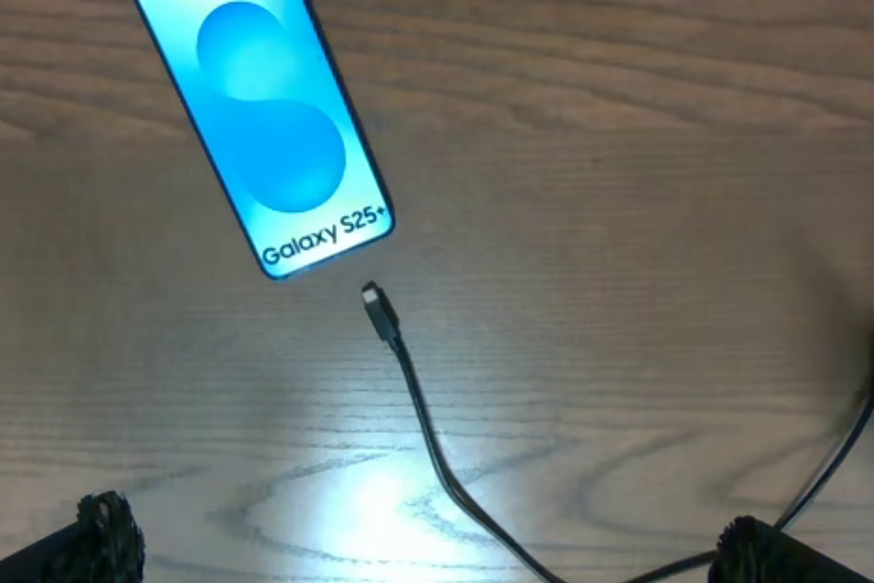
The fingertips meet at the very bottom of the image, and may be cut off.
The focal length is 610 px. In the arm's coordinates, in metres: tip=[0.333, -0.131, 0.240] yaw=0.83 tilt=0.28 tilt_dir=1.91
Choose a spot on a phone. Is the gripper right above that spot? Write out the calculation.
Phone: at (245, 53)
Going straight down, the gripper lands at: (364, 307)
Gap right in the picture: about -0.055 m
Gap up in the picture: about 0.124 m
Picture right, in the arm's axes = (cos(yaw), sin(yaw)) = (cos(0.83), sin(0.83)) = (0.675, 0.738)
Picture up, in the arm's axes = (-sin(yaw), cos(yaw)) = (-0.738, 0.675)
Move = gap right * picture right + gap up * picture up = -0.055 * (0.675, 0.738) + 0.124 * (-0.738, 0.675) = (-0.129, 0.043) m
Goal = tip + move = (0.333, -0.131) + (-0.129, 0.043) = (0.204, -0.088) m
Distance to move = sqrt((-0.129)^2 + 0.043^2) = 0.136 m
Lined up (within 0.02 m)? 0.136 >= 0.02, so no
